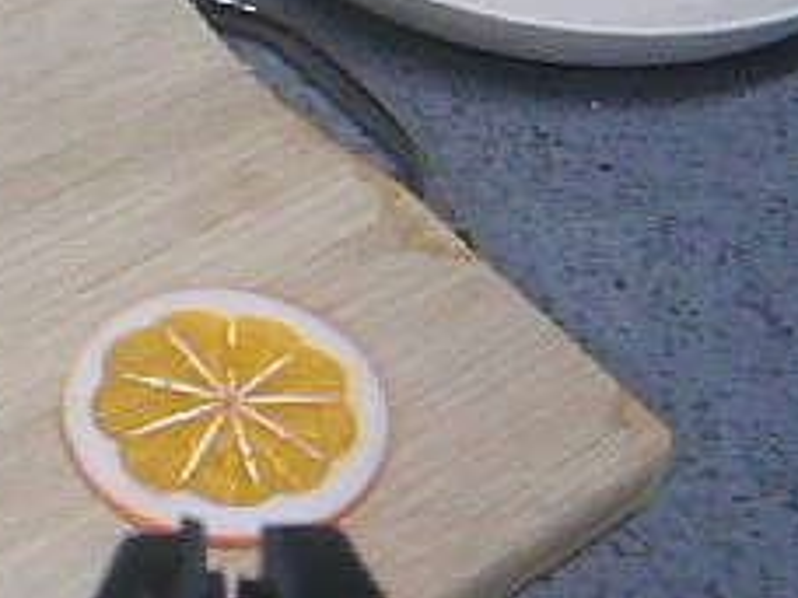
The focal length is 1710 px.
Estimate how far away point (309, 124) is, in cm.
38.5
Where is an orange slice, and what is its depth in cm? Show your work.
Pixel: (222, 410)
Edges: (64, 417), (386, 417)
Span in pixels = 386 - 64 = 322 px
Physical span ~ 5.7 cm
Depth = focal length * physical span / span in pixels = 1710 * 5.7 / 322 = 30.3 cm
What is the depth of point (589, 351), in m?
0.34
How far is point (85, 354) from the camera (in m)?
0.31
